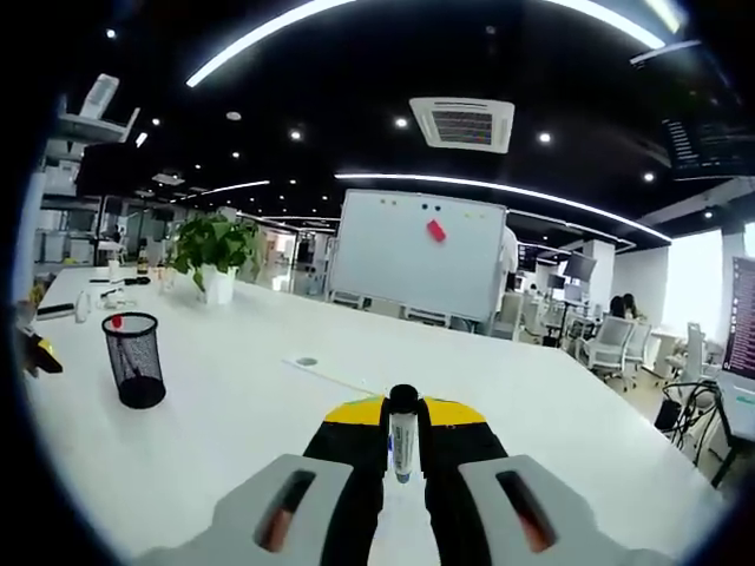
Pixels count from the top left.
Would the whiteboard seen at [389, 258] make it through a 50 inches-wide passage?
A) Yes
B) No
A
